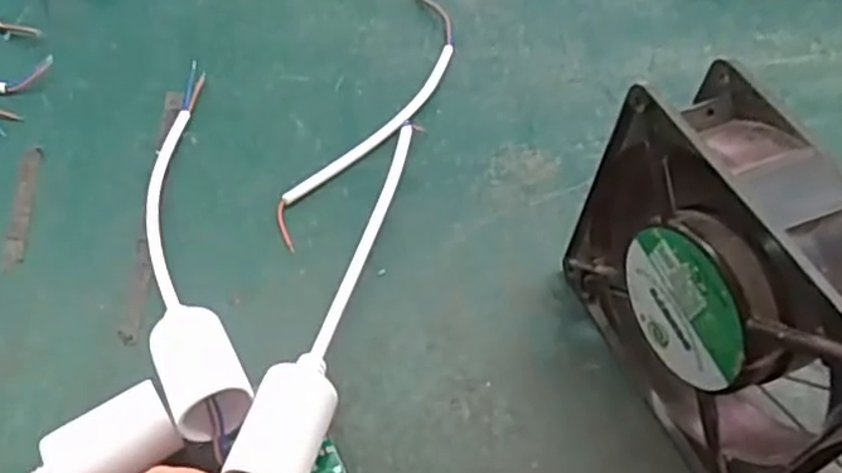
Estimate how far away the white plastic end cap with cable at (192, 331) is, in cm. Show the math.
Edges: (195, 61), (220, 465)
Physical size ≈ 17.7 cm
Size in pixels = √((220 − 195)² + (465 − 61)²) = 405 px
Focal length ≈ 780 px
Depth = focal length × physical size / size in pixels = 780 × 17.7 / 405 = 34.1 cm
